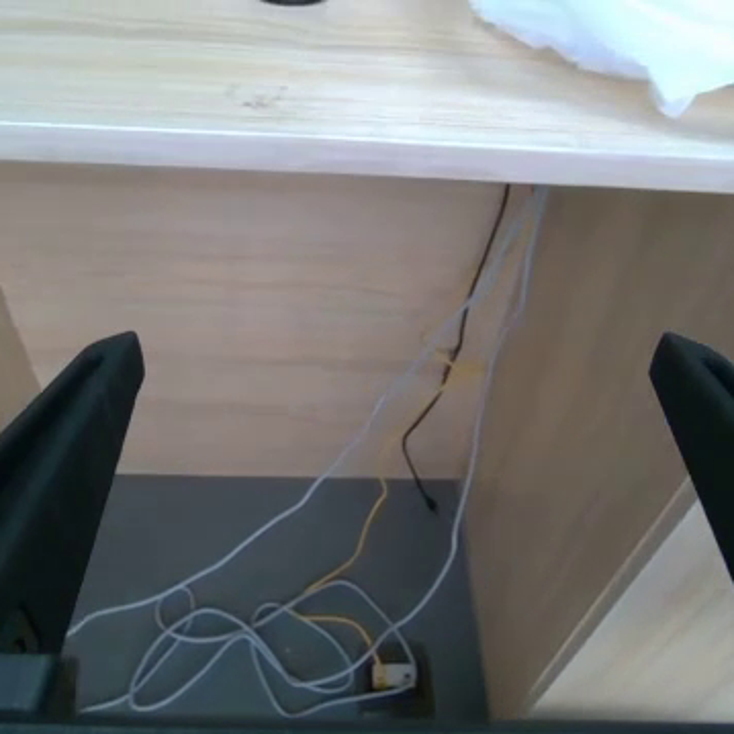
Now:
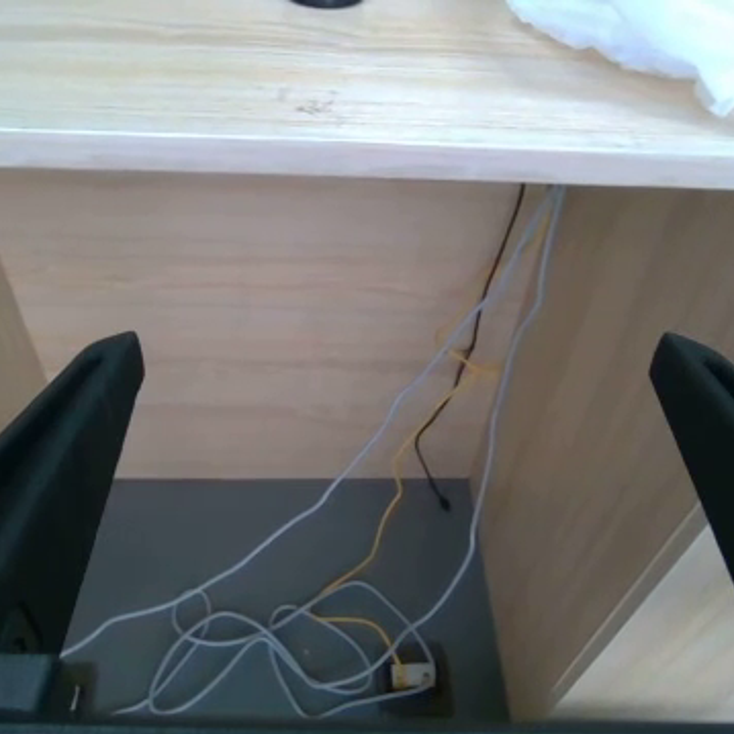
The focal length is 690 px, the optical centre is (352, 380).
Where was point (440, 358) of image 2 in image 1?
[425, 359]
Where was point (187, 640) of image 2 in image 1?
[169, 637]
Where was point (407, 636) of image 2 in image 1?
[389, 636]
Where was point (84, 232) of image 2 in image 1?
[70, 227]
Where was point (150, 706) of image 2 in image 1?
[130, 701]
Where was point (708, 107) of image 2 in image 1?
[659, 108]
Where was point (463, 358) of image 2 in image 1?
[448, 359]
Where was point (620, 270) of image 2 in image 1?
[598, 273]
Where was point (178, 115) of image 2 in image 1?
[126, 109]
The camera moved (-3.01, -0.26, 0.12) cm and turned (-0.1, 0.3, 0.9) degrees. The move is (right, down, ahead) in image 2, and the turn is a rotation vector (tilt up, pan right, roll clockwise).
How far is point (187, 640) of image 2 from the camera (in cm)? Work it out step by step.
Match in image 1: (169, 637)
Lens distortion: small
Corrected for the turn = (169, 637) rotated by (0.1, -0.3, -0.9) degrees = (169, 639)
Disparity in x = 169 − 187 = -18 px
Pixels from centre = 169 − 352 = -183 px
Depth = (focal length × move right − pixels from centre × move ahead) ÷ disparity = (690 × (-3.01) − (-183) × 0.12) ÷ (-18) = (-2076.9 − (-21.96)) ÷ (-18) = -2054.94 ÷ (-18) = 114.2 cm
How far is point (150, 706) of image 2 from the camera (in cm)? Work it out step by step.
Match in image 1: (130, 701)
Lens distortion: small
Corrected for the turn = (130, 701) rotated by (0.1, -0.3, -0.9) degrees = (131, 704)
Disparity in x = 131 − 150 = -19 px
Pixels from centre = 131 − 352 = -221 px
Depth = (focal length × move right − pixels from centre × move ahead) ÷ disparity = (690 × (-3.01) − (-221) × 0.12) ÷ (-19) = (-2076.9 − (-26.52)) ÷ (-19) = -2050.38 ÷ (-19) = 107.9 cm
